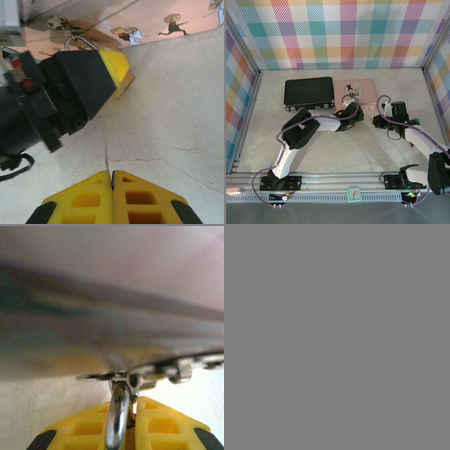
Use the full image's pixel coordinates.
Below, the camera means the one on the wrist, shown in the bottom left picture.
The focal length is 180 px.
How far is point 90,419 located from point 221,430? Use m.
~0.148 meters
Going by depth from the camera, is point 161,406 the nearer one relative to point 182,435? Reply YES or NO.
NO
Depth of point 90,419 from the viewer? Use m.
~0.070 meters
